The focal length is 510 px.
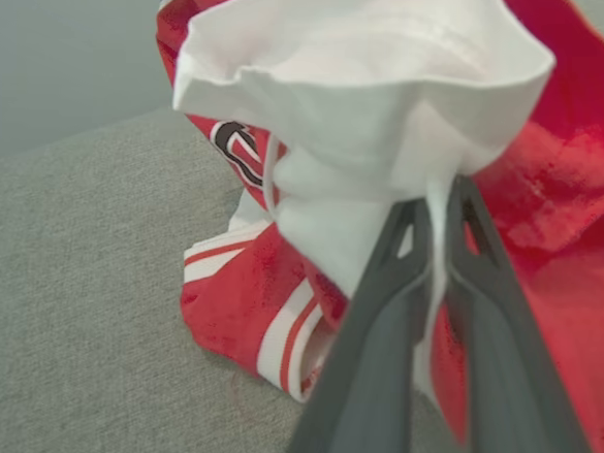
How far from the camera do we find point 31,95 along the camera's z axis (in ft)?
2.084

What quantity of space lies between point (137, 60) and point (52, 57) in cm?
8.6

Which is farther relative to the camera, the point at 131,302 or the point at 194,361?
the point at 131,302

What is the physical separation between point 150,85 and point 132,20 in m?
0.081

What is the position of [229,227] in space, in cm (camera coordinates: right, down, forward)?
(-3.4, 0.0, 26.2)

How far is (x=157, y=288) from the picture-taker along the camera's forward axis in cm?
24.7

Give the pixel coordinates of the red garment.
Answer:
[589, 150]

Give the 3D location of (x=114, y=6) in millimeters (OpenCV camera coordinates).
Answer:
(-205, -243, 585)

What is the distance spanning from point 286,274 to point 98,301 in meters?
0.096

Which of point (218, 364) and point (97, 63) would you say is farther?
point (97, 63)

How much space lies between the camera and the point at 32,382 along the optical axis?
0.230 metres

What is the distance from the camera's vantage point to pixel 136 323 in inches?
9.31

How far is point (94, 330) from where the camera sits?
0.786 feet

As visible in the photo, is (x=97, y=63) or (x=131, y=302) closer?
(x=131, y=302)

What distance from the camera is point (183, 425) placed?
0.658 ft

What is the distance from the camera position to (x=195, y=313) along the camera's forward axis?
20.6cm

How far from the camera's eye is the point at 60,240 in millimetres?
287
